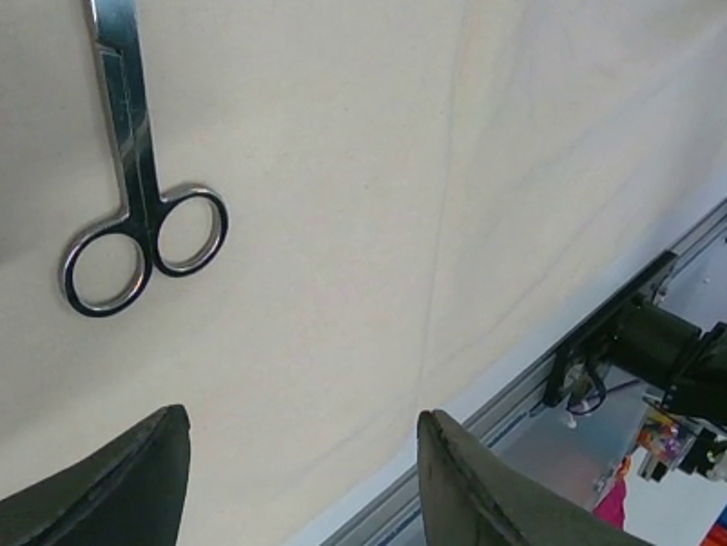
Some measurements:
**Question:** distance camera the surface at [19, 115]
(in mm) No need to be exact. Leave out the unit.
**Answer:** 152

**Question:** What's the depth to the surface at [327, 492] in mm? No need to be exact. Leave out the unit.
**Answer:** 350

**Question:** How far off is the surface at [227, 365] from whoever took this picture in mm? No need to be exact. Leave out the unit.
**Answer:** 244

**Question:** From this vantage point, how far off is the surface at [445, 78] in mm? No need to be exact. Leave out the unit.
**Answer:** 266

